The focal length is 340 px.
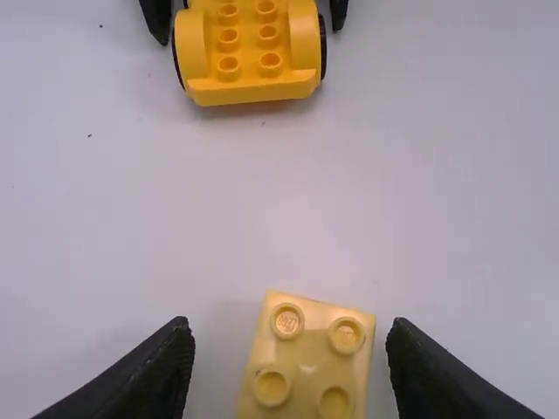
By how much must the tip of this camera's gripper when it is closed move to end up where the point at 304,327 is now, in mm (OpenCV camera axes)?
(4, -3, -2)

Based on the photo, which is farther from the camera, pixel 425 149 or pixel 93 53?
pixel 93 53

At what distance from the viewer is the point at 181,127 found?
0.148m

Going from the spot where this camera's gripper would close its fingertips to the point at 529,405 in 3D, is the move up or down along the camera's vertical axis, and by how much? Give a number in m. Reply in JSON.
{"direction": "down", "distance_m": 0.023}

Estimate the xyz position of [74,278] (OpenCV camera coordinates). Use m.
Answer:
(-0.076, 0.024, 0.121)

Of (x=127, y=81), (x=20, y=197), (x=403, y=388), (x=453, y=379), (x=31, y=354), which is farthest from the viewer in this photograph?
(x=127, y=81)

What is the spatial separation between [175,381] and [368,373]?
0.049 metres

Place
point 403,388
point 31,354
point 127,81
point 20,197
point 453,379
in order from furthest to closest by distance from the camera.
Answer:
point 127,81 > point 20,197 > point 31,354 > point 403,388 > point 453,379

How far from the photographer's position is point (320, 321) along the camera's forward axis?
94 mm

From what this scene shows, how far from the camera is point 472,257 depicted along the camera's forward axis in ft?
0.397

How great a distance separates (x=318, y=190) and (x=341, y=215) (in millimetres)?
14

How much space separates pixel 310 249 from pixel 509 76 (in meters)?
0.127

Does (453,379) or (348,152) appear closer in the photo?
(453,379)

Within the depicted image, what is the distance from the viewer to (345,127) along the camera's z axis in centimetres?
14.7

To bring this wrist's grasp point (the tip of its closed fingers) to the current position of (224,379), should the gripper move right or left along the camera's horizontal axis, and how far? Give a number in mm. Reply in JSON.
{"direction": "left", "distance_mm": 20}

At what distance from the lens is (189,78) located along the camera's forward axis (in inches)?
5.24

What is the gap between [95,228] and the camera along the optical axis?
129 millimetres

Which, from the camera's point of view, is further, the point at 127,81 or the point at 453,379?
the point at 127,81

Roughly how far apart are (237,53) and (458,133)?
0.098 metres

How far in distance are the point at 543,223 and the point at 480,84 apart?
0.230ft

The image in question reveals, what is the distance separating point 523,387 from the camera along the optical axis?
0.104m

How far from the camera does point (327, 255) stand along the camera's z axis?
0.402ft

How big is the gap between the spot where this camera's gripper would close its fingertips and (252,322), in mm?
22

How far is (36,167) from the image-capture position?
14.1cm

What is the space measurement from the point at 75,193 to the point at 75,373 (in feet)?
0.222

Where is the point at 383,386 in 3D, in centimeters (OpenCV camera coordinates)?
(3.0, 5.3, 10.4)

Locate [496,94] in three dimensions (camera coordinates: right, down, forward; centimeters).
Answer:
(9.5, -5.3, 15.3)
